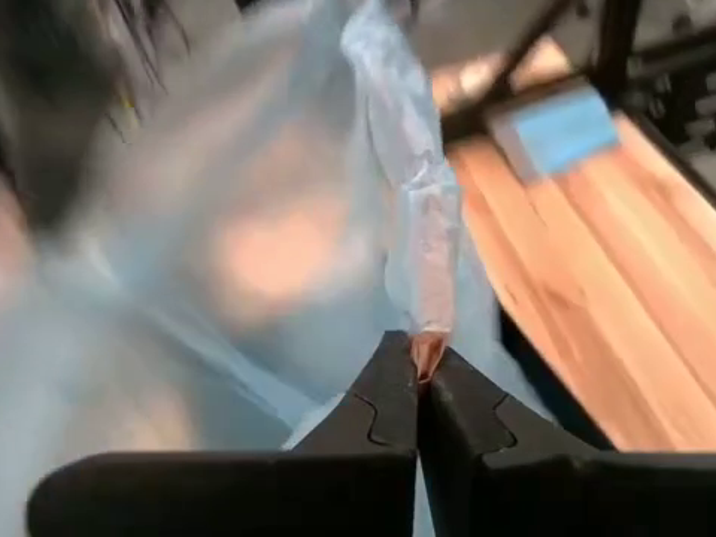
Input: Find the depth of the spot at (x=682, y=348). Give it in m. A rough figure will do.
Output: The depth is 0.46 meters.
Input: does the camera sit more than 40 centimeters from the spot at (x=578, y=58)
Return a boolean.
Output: True
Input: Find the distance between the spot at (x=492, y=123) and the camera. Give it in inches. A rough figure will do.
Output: Estimated at 26 inches.
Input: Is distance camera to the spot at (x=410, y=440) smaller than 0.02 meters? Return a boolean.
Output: False
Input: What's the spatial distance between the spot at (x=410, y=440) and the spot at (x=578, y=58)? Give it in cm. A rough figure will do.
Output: Best guess: 78 centimeters.
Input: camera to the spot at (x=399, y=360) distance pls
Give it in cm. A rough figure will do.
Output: It's roughly 9 centimeters from the lens.
